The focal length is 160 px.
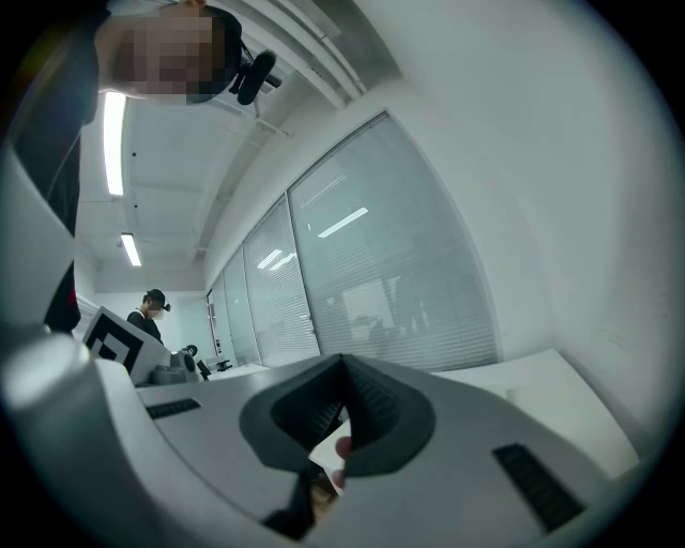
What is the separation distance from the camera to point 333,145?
1029mm

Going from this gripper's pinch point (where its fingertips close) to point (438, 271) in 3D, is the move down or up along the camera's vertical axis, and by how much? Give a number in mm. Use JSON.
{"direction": "up", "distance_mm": 64}

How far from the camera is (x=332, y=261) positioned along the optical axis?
3.362 feet

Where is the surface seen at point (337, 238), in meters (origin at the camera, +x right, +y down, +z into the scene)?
(-0.050, -0.225, 1.004)

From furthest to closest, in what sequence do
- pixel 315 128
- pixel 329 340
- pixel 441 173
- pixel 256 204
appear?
pixel 256 204 → pixel 315 128 → pixel 329 340 → pixel 441 173

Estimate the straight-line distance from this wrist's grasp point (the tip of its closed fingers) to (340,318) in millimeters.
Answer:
900

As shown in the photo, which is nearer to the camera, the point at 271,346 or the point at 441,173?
the point at 441,173

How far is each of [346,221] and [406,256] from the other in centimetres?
43.2

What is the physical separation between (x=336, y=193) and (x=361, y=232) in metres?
0.359

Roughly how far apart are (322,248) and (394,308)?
1.973 feet

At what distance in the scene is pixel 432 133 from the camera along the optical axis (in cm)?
63.6

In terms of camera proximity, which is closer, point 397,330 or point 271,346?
point 397,330

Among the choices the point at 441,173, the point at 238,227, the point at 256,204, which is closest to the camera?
the point at 441,173

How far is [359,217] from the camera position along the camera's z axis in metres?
0.918

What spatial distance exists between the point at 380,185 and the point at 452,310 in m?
0.751

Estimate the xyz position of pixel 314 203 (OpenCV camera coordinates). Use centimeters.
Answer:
(-23.5, -52.3, 113.9)

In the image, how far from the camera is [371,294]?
866 millimetres

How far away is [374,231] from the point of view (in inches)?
33.97

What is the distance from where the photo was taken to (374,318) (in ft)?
2.804

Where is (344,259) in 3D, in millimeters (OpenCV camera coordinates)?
(-9, -86, 974)

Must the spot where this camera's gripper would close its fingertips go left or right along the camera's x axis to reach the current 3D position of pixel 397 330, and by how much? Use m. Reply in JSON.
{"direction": "right", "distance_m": 0.272}

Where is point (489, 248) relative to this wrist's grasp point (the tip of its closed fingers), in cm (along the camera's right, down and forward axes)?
(60.2, -15.6, 42.5)

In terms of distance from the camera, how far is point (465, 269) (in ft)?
1.990

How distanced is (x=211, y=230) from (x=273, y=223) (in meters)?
2.525

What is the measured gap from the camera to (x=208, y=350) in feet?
9.596

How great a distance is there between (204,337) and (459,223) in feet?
15.877

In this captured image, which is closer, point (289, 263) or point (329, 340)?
point (329, 340)
